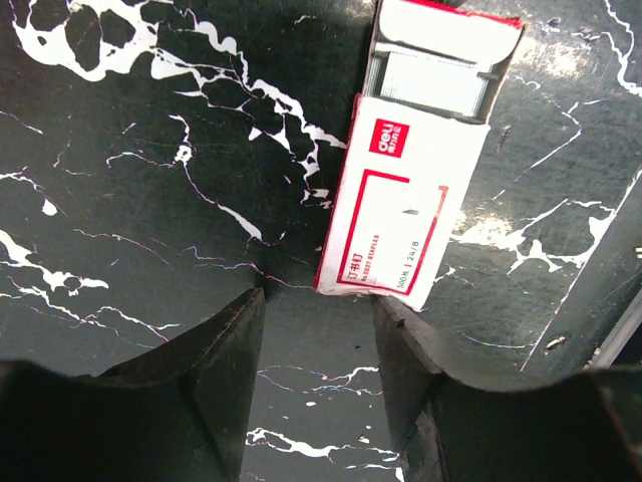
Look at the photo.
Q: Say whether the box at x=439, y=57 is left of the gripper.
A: no
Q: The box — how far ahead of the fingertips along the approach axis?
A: 2.8 cm
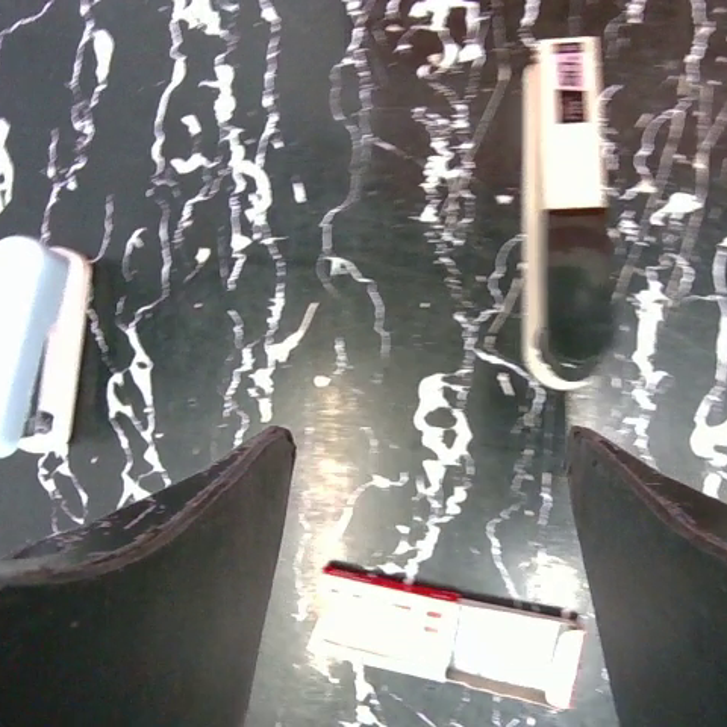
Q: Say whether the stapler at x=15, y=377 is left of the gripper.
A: yes
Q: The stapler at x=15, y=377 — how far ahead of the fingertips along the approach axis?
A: 9.2 cm
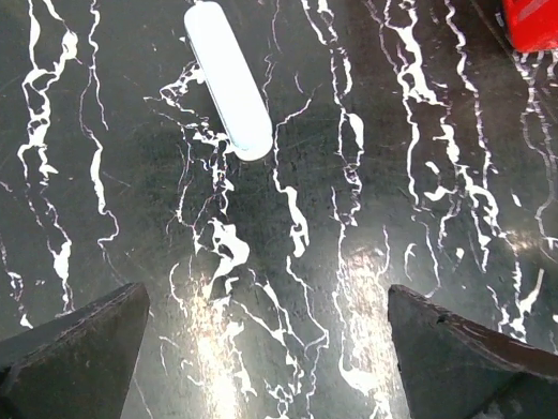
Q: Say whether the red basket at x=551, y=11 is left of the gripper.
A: no
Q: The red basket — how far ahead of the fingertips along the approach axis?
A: 20.0 cm
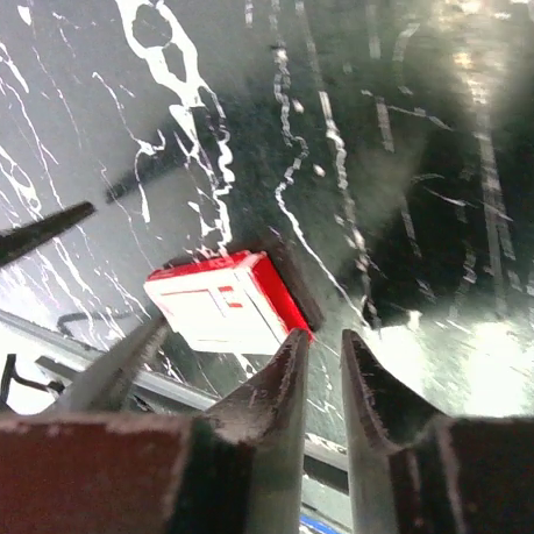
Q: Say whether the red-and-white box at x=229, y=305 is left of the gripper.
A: yes
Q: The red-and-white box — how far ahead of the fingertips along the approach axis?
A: 2.2 cm
